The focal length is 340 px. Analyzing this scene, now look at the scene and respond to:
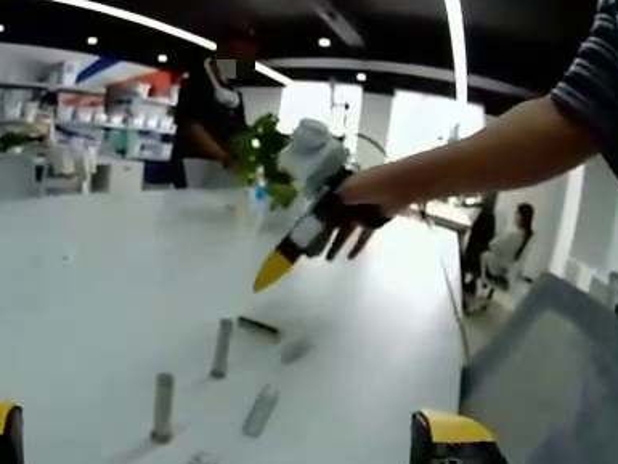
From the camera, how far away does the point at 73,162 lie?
7.455ft

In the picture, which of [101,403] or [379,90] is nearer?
[101,403]

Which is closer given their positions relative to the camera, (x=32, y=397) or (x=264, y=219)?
(x=32, y=397)

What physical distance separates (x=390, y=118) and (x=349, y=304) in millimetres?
4917

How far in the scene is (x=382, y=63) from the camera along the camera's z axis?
4.549 metres

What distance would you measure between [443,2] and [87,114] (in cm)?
486.2

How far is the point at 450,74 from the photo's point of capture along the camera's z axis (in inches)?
166.13

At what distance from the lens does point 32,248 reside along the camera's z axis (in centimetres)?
45.5

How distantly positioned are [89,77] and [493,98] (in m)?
5.961

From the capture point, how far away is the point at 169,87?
16.060 feet

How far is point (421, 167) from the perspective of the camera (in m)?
0.352

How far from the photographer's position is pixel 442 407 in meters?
0.305

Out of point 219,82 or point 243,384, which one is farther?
point 219,82

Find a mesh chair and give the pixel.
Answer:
(552,387)

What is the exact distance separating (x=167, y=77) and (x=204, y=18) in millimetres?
1430

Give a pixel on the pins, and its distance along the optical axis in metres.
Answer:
[164,408], 0.185 metres

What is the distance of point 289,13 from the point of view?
12.274ft

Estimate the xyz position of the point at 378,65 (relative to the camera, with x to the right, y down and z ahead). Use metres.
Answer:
(1.146, -2.455, 4.591)

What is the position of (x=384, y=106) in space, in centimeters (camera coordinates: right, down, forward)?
(124.0, -191.1, 495.0)
